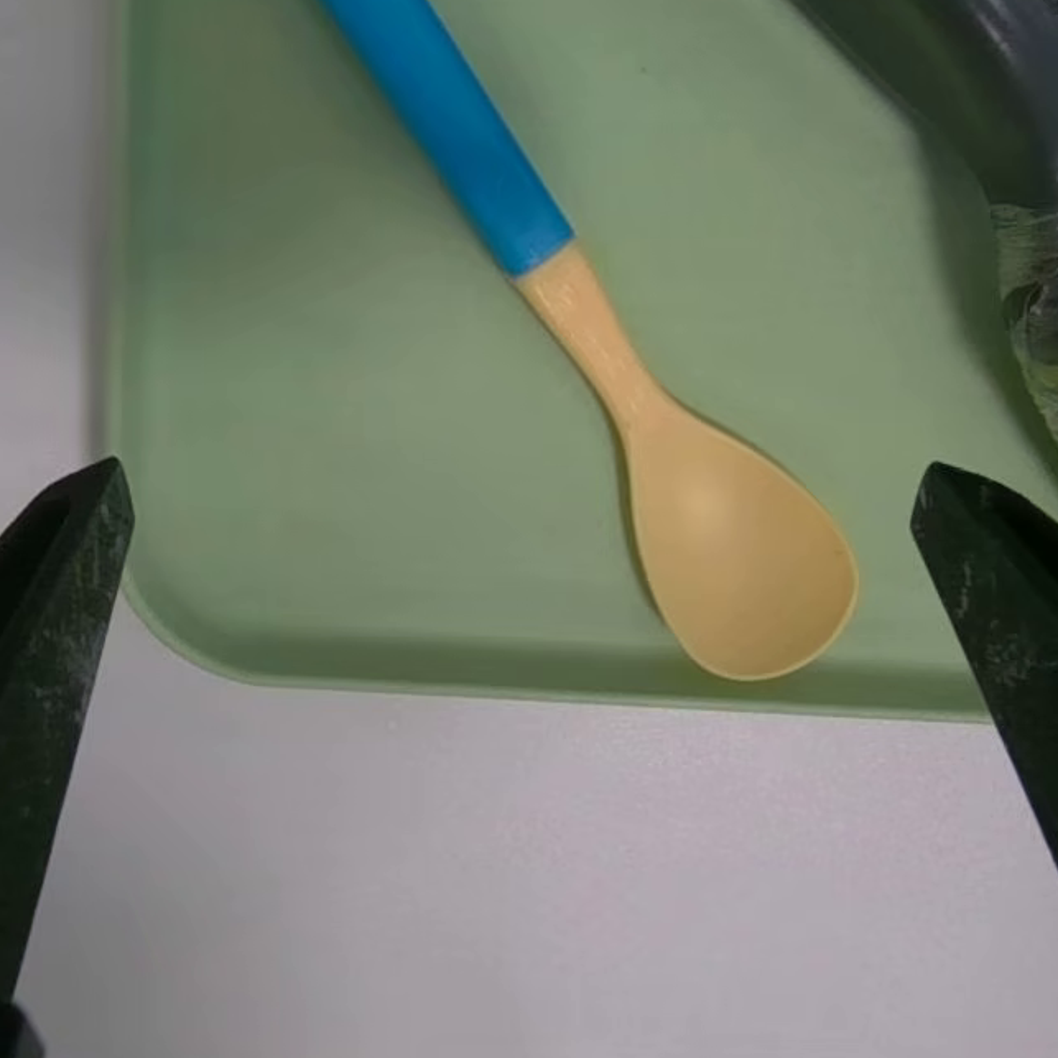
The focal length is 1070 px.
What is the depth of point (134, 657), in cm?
22.9
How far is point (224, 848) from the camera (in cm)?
24.7
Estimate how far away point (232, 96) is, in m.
0.193
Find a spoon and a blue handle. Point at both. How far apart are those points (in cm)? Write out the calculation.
Spoon: pixel (741, 545), depth ≈ 22.7 cm
Blue handle: pixel (492, 163), depth ≈ 18.5 cm
Offset in the image plane ≈ 8.7 cm
Depth offset = 22.7 - 18.5 = 4.2 cm
Straight-line distance = √(offset in the image plane² + depth offset²) = √(8.7² + 4.2²) = 9.7 cm
